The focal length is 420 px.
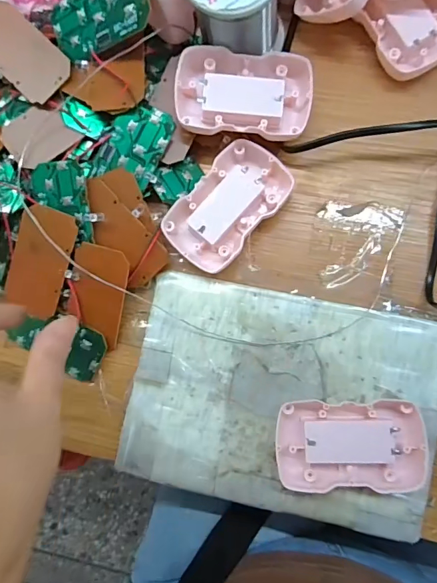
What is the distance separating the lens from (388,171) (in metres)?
0.29

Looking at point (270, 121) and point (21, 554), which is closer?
point (21, 554)

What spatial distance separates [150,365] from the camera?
287 mm

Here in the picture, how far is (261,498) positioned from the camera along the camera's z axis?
0.867ft

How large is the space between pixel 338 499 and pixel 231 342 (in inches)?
4.83

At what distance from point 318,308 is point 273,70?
16.3 centimetres

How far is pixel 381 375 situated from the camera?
266 millimetres

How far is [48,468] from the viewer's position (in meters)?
0.20

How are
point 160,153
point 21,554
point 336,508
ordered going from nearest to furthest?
point 21,554, point 336,508, point 160,153

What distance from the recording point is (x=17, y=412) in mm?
196

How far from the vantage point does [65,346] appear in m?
0.24

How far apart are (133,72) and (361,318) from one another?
0.22 m

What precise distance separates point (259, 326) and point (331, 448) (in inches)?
3.53

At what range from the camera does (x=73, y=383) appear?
0.29m

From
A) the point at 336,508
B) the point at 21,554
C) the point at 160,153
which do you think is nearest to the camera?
the point at 21,554

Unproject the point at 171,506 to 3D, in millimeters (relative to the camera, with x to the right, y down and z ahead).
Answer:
(-43, 201, 380)

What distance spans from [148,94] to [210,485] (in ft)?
0.89

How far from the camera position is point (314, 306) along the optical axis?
277 mm

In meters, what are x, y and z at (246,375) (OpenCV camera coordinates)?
(0.019, 0.057, 0.278)

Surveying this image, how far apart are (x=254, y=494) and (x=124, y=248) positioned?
185 millimetres

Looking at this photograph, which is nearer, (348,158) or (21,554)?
(21,554)

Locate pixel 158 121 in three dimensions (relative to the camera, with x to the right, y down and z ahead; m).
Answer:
(-0.040, -0.113, 0.286)

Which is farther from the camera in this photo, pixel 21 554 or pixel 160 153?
pixel 160 153
